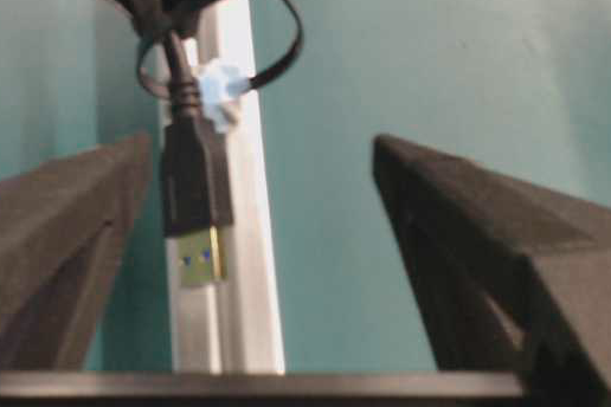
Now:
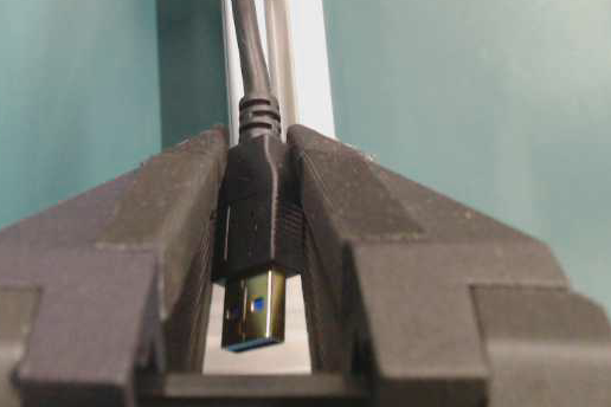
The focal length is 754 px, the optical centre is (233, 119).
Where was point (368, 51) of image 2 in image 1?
[327, 264]
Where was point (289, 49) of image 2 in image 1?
[236, 286]
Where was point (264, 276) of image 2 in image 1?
moved
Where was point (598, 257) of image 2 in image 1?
out of view
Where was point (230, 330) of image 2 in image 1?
on the gripper
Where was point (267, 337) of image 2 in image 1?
moved
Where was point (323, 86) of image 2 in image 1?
[274, 329]
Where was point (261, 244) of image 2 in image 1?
moved
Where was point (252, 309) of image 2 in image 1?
moved
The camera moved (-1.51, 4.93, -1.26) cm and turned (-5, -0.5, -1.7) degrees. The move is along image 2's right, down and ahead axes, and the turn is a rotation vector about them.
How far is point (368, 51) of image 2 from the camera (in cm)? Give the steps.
Match in image 1: (327, 264)
Lens distortion: small
With the camera's turn undone = (327, 264) rotated by (5, 0.5, 1.7) degrees = (329, 200)
Disparity in y = 200 - 51 = 149 px
Pixels from centre = 200 - 119 = 81 px
Depth = (focal length × move down - pixels from centre × move ahead) / disparity = (754 × 4.93 - 81 × (-1.26)) / 149 = (3717.22 - (-102.06)) / 149 = 3819.28 / 149 = 25.6 cm
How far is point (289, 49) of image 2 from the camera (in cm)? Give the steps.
Match in image 1: (236, 286)
Lens distortion: small
With the camera's turn undone = (236, 286) rotated by (5, 0.5, 1.7) degrees = (239, 218)
Disparity in y = 218 - 49 = 169 px
Pixels from centre = 218 - 119 = 99 px
Depth = (focal length × move down - pixels from centre × move ahead) / disparity = (754 × 4.93 - 99 × (-1.26)) / 169 = (3717.22 - (-124.74)) / 169 = 3841.96 / 169 = 22.7 cm
